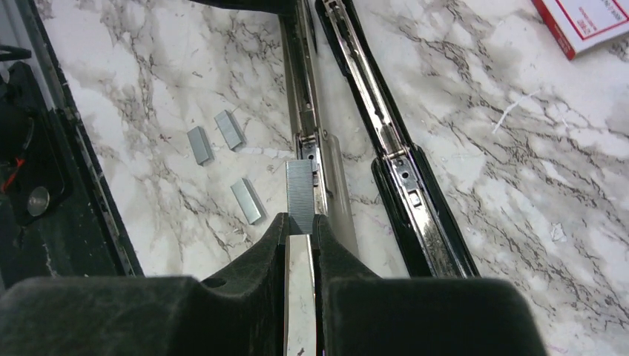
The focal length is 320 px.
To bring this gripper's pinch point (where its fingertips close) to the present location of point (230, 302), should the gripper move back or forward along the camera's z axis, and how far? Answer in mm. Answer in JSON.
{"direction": "back", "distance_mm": 105}

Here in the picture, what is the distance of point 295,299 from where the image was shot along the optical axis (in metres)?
0.232

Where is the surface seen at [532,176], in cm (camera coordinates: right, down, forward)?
(13.6, -0.2, 20.1)

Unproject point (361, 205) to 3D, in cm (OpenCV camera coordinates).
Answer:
(3.2, 1.8, 23.1)

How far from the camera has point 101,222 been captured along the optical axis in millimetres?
308

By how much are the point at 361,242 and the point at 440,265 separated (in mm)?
59

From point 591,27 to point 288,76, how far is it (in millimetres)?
199

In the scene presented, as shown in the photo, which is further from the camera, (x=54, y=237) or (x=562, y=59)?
(x=54, y=237)

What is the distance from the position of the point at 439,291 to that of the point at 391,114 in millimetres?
187

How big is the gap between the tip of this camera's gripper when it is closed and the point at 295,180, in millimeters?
20

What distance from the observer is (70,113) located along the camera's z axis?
34.7 centimetres

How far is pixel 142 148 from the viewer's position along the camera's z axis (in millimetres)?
305

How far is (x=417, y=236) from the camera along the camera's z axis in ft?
0.606

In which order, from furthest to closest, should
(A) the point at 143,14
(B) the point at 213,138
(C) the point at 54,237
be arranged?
(A) the point at 143,14 > (C) the point at 54,237 > (B) the point at 213,138

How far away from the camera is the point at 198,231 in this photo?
0.268 metres

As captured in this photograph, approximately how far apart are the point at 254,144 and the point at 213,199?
57 mm

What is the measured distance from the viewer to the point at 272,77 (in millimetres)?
275

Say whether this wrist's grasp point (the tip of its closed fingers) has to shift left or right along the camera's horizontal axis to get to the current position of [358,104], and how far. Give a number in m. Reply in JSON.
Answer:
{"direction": "right", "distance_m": 0.034}

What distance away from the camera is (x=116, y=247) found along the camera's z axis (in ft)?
0.977

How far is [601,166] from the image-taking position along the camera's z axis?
0.191m

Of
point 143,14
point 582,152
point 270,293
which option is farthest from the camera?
point 143,14

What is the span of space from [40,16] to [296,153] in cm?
41.7

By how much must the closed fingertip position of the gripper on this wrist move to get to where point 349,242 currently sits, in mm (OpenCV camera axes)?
(28, 23, 67)

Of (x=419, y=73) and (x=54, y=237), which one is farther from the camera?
(x=54, y=237)

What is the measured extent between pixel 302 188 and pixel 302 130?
8.7 centimetres

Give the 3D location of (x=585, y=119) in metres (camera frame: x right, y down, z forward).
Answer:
(0.168, -0.037, 0.198)

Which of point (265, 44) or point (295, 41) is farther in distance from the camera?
point (265, 44)
